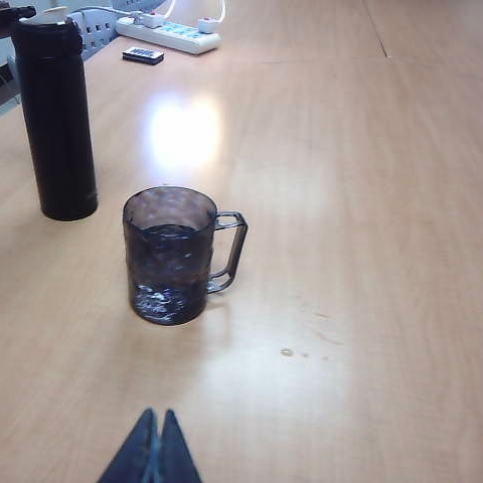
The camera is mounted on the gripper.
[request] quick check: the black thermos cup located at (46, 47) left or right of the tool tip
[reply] Going by the photo, left.
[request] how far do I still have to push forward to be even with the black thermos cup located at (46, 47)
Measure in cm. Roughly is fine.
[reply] The black thermos cup located at (46, 47): 37cm.
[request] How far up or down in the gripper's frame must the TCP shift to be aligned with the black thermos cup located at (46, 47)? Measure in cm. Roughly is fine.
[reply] It's 7cm up.
